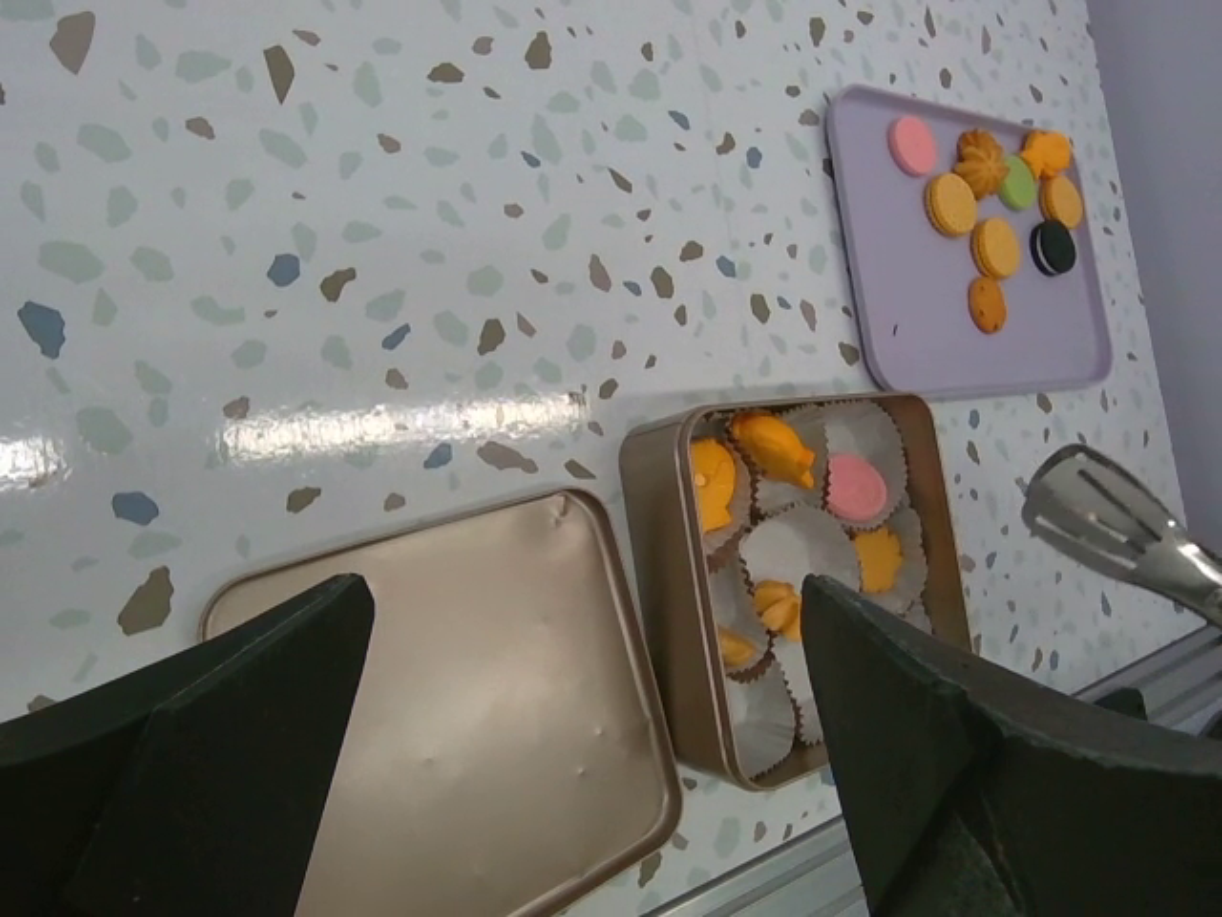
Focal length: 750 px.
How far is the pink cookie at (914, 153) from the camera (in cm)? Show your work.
True span ≈ 4.4 cm
Edge pixels: (902, 116), (922, 174)
Apparent span = sqrt((922 - 902)^2 + (174 - 116)^2) = 61 px
Distance from the camera = focal length * true span / apparent span = 750 * 4.4 / 61 = 54.1 cm
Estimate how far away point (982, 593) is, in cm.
53.0
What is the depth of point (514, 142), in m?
0.38
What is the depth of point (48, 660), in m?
0.26
